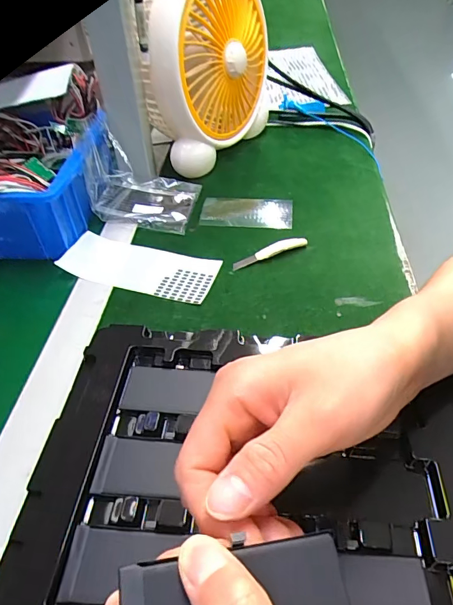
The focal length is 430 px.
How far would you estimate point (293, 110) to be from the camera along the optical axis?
67.0 cm

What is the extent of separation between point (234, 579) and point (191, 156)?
499 mm

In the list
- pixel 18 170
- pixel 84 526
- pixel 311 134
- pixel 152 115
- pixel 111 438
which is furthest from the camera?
pixel 311 134

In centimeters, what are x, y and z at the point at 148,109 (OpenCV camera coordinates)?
(-9.5, -23.7, 52.2)

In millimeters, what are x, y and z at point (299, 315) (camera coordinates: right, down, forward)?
(68, 12, 395)

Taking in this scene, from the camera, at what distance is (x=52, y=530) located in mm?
241

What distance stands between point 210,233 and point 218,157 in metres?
0.160

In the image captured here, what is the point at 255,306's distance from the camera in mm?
404

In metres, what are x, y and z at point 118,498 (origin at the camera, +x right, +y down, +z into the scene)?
(-0.064, 0.116, 0.252)

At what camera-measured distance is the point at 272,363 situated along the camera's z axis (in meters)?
0.190

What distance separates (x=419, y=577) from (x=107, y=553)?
0.164 meters

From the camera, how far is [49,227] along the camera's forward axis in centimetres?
43.4

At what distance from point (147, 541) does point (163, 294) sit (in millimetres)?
233

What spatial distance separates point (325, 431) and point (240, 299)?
0.811ft

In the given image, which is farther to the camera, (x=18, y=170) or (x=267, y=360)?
(x=18, y=170)

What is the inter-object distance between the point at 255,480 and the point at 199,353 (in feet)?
0.536

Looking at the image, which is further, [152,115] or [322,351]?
[152,115]

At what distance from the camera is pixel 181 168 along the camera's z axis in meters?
0.554

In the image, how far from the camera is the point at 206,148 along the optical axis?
54.9 centimetres

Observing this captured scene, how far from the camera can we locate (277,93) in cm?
73.9

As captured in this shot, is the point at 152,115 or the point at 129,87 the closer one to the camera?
the point at 129,87

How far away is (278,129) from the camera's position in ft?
2.173

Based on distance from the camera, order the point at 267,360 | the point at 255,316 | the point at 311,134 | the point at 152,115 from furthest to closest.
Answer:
1. the point at 311,134
2. the point at 152,115
3. the point at 255,316
4. the point at 267,360
